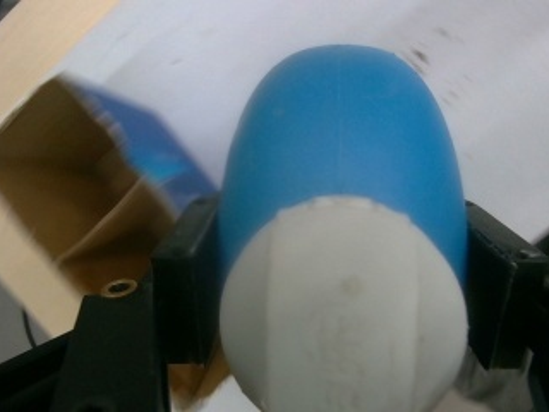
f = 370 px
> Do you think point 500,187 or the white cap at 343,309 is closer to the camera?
The nearer one is the white cap at 343,309.
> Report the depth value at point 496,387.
484 millimeters or so.
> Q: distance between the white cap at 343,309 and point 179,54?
approx 426 millimeters
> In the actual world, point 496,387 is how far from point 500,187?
Straight line: 284 millimeters.
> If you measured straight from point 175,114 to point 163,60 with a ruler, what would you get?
Looks like 60 millimeters.
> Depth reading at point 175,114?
About 427 millimeters.
